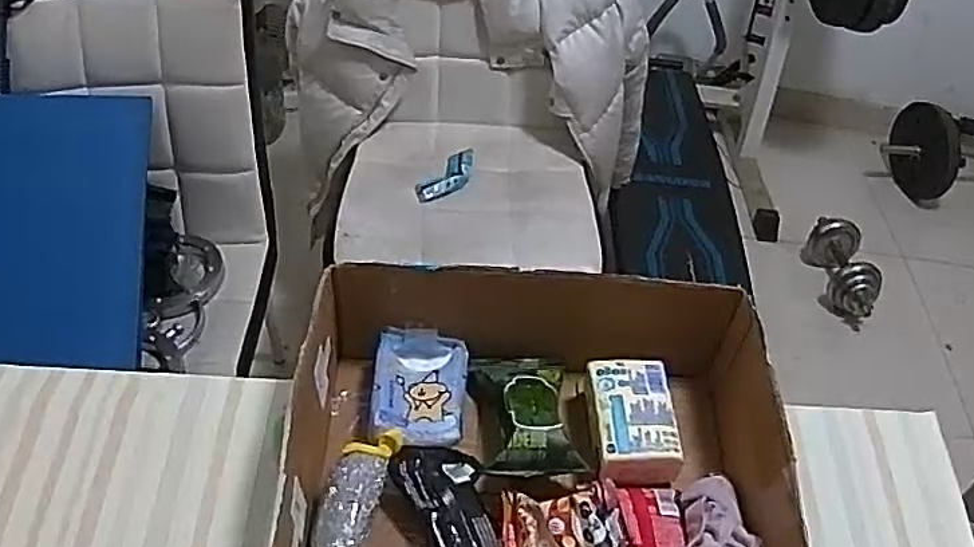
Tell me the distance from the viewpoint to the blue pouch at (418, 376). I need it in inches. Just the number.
25.4
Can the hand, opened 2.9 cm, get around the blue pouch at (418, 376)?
No.
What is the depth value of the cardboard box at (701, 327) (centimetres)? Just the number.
64.5
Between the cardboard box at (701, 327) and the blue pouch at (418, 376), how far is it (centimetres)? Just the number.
23.2
